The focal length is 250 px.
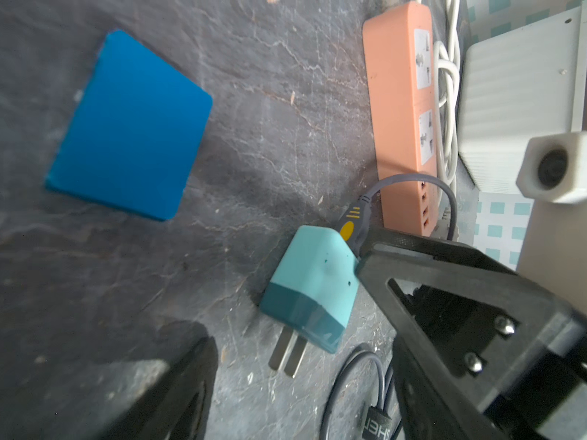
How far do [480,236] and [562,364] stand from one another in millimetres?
686

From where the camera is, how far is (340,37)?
0.143m

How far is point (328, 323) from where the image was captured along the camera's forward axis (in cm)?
11.0

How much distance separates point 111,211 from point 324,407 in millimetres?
164

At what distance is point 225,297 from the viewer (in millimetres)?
100

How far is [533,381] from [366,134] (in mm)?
150

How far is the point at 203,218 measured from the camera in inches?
3.58

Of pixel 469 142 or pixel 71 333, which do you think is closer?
pixel 71 333

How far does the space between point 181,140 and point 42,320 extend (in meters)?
0.054

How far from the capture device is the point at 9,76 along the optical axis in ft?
0.181

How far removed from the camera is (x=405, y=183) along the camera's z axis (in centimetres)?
18.2

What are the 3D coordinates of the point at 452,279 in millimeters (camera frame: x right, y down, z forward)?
(71, 25, 109)

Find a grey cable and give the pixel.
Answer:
(418, 178)

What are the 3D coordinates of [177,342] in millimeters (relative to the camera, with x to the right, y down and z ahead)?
(-40, 40, 88)

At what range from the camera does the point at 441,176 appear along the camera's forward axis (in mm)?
246

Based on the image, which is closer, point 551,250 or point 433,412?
point 433,412

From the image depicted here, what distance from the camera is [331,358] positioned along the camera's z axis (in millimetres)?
163
